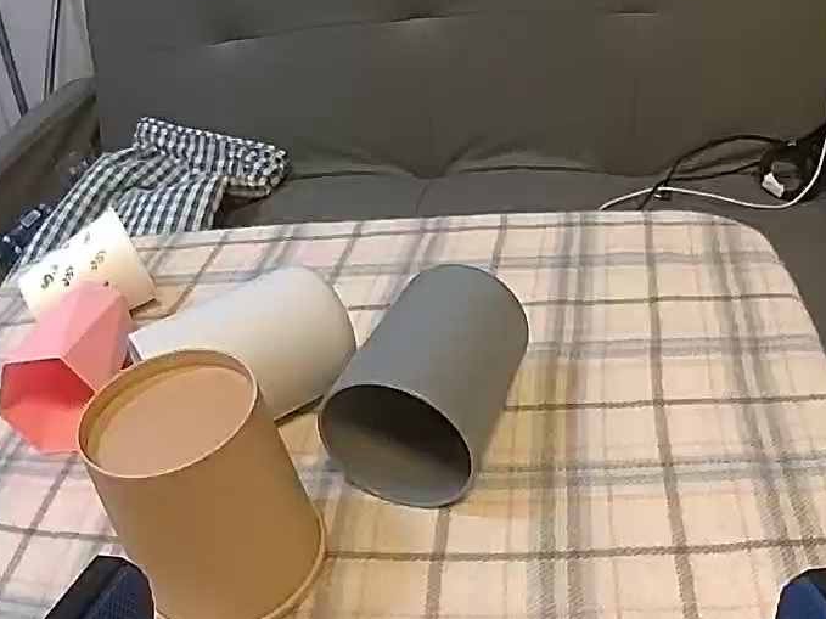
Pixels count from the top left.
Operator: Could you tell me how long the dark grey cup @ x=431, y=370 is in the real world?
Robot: 12 centimeters
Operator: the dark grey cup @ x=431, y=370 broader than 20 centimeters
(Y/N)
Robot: N
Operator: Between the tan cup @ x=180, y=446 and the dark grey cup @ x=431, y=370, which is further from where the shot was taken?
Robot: the dark grey cup
